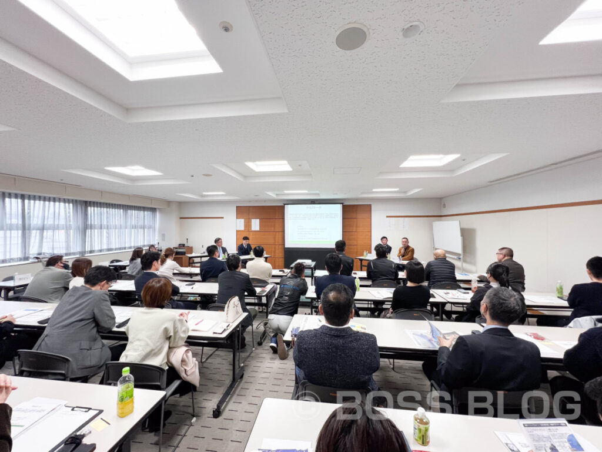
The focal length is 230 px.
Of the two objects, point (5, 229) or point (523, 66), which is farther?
point (5, 229)

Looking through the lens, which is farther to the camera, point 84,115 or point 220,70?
point 84,115

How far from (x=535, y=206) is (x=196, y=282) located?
671 centimetres

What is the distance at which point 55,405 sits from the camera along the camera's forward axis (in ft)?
3.92

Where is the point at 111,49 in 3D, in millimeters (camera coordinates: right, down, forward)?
(-1463, -1363, 1801)

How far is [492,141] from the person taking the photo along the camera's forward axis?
2.99 metres

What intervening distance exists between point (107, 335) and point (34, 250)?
5.34 m

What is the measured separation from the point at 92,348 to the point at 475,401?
2.79 m

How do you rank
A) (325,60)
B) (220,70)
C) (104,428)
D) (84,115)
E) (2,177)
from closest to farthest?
1. (104,428)
2. (325,60)
3. (220,70)
4. (84,115)
5. (2,177)

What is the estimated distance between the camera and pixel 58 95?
195 centimetres

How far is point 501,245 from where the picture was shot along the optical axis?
5.32 m

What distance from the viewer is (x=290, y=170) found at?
17.2ft

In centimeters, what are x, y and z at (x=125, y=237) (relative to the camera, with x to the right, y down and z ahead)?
(-611, 40, 812)

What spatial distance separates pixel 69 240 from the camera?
6.32 metres

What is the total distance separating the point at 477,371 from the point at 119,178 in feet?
23.3

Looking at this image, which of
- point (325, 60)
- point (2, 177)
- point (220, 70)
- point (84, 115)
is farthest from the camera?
point (2, 177)

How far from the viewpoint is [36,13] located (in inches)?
52.4

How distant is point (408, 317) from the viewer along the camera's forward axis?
2.49m

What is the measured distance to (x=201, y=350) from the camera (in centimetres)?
341

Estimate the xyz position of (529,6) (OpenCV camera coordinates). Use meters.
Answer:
(1.27, -1.22, 1.30)

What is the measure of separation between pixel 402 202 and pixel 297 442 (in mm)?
8618

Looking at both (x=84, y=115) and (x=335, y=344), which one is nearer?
(x=335, y=344)

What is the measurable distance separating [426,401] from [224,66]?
3.51 meters
